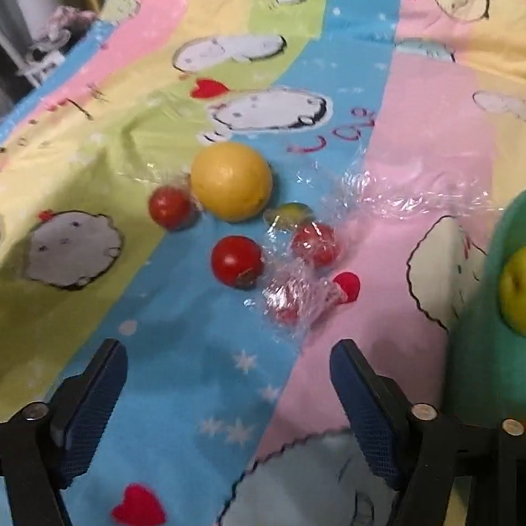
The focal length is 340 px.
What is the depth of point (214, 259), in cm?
19.8
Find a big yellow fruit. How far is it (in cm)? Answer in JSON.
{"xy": [231, 181], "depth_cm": 21.2}
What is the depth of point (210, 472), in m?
0.139
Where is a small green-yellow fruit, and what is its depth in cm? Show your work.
Position in the image: (288, 212)
Edge pixels: (269, 226), (308, 206)
Apparent size = √((308 - 269)² + (226 - 206)²) = 44 px
Real size ≈ 2.9 cm
Depth = focal length · real size / apparent size = 340 · 2.9 / 44 = 22.4 cm
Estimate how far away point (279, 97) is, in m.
0.305
